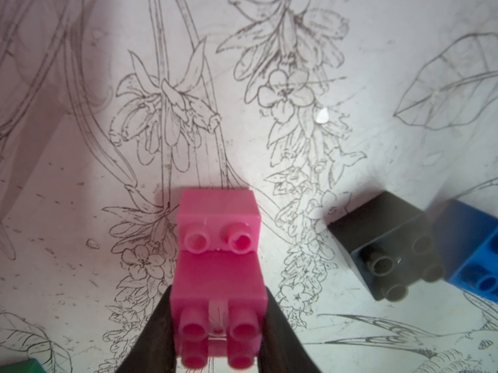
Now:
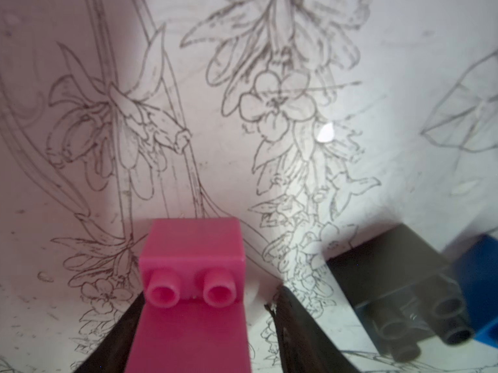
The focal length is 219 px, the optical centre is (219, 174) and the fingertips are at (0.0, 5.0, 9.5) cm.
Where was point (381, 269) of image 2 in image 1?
[371, 223]
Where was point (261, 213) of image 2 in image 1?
[274, 183]
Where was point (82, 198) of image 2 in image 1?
[132, 171]
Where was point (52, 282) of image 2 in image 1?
[98, 249]
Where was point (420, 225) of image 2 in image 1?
[401, 191]
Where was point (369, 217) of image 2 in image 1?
[360, 185]
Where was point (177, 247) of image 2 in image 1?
[210, 206]
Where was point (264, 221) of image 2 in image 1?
[276, 189]
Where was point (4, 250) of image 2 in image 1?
[61, 219]
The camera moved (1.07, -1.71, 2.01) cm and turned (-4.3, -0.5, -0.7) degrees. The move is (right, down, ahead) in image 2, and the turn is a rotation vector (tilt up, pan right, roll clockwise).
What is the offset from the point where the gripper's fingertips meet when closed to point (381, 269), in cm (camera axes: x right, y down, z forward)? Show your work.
Match in image 1: (371, 223)
Lens distortion: small
Corrected for the turn = (371, 223) rotated by (4.3, 0.5, 0.7) degrees = (371, 208)
Shift in y = 208 − 269 = -61 px
Pixels from centre = 208 − 174 = 34 px
Depth = (focal length × move down − pixels from centre × move ahead) / shift = (219 × (-1.71) − 34 × 2.01) / (-61) = (-374.49 − 68.34) / (-61) = -442.83 / (-61) = 7.3 cm
Right of the camera ≈ 5.4 cm
Down from the camera ≈ 2.9 cm
From the fingertips = (right, down, depth) − fingertips = (5.4, 2.9, 7.3) − (0.0, 5.0, 9.5) = (5.4, -2.1, -2.2) cm
Would closing now pinch that exact spot? no
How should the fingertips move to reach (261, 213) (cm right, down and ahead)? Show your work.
Match in image 1: (274, 183)
Lens distortion: small
Corrected for the turn = (274, 183) rotated by (4.3, 0.5, 0.7) degrees = (276, 167)
Shift in y = 167 − 213 = -46 px
Pixels from centre = 167 − 174 = -7 px
Depth = (focal length × move down − pixels from centre × move ahead) / shift = (219 × (-1.71) − (-7) × 2.01) / (-46) = (-374.49 − (-14.07)) / (-46) = -360.42 / (-46) = 7.8 cm
Right of the camera = (x − centre x) × depth / focal length = (261 − 219) × 7.8 / 219 = 1.5 cm
Down from the camera = (y − centre y) × depth / focal length = (213 − 174) × 7.8 / 219 = 1.4 cm
From the fingertips = (right, down, depth) − fingertips = (1.5, 1.4, 7.8) − (0.0, 5.0, 9.5) = (1.5, -3.6, -1.7) cm
Would closing now pinch that exact spot? no
